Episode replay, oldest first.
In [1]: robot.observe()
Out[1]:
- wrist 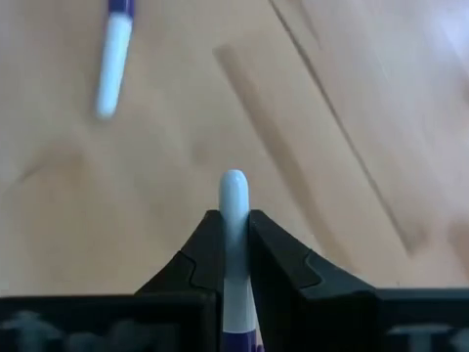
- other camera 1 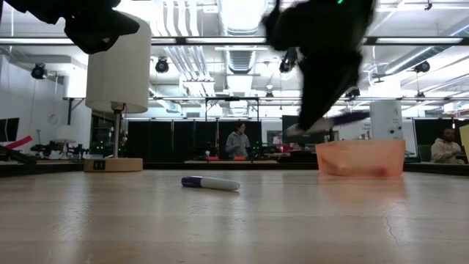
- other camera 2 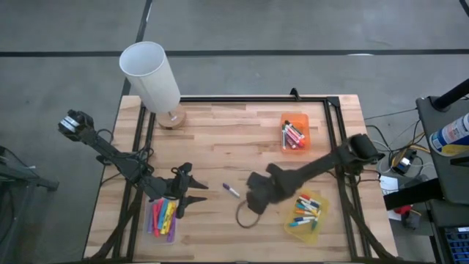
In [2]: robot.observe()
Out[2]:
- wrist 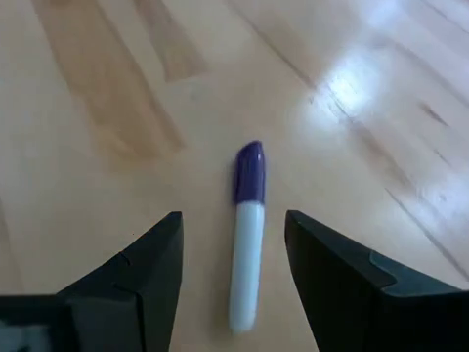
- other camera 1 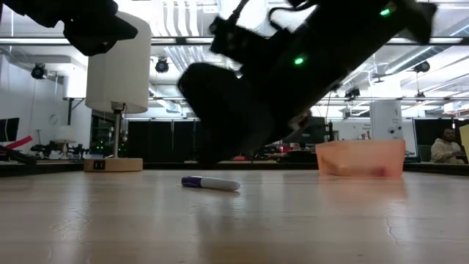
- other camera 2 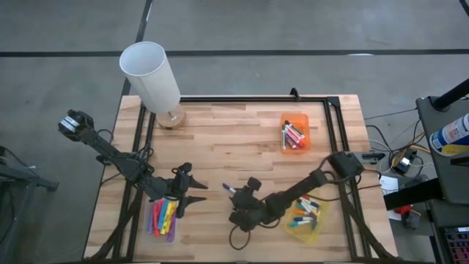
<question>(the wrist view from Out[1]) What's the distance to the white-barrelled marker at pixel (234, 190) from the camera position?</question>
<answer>approx. 4.0 in</answer>
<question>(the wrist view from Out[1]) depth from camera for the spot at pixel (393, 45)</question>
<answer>approx. 7.6 in</answer>
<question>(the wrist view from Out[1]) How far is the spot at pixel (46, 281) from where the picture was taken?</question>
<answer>approx. 6.2 in</answer>
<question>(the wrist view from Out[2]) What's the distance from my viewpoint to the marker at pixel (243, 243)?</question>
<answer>approx. 5.4 in</answer>
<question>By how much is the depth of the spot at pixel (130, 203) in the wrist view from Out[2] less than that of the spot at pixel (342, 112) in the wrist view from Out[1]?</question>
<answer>1.8 in</answer>
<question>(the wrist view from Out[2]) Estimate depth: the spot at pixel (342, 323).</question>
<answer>approx. 2.9 in</answer>
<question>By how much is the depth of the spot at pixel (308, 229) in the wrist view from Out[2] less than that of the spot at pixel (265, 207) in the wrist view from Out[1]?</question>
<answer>3.4 in</answer>
